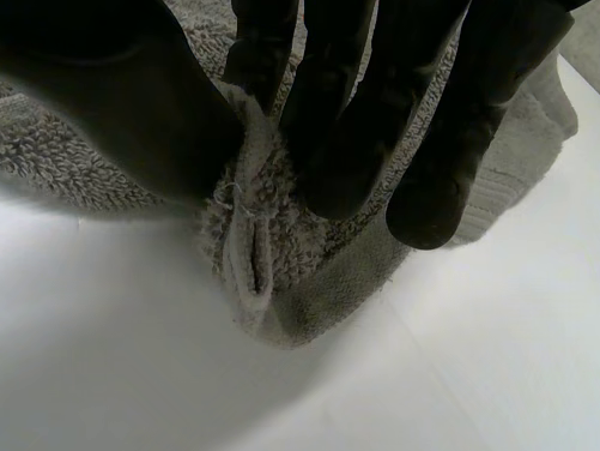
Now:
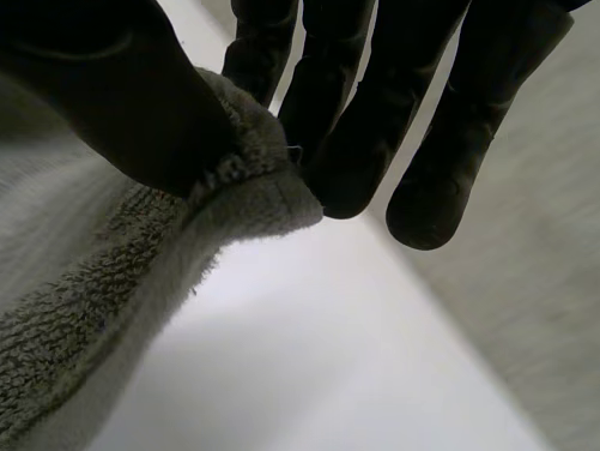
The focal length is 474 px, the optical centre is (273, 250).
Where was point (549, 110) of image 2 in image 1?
out of view
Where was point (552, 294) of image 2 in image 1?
out of view
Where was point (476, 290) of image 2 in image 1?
out of view
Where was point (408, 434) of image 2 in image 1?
out of view
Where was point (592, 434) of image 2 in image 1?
out of view
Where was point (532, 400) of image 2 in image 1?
out of view
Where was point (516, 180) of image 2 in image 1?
out of view
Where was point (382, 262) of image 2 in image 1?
out of view
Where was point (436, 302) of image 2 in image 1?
out of view
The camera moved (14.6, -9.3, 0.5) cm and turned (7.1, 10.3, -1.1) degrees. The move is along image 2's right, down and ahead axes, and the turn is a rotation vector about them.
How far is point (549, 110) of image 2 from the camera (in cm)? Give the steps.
In image 1: out of view, so can't triangulate
Estimated depth: about 49.9 cm
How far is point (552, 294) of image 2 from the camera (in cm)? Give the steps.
In image 1: out of view, so can't triangulate
Estimated depth: about 53.0 cm
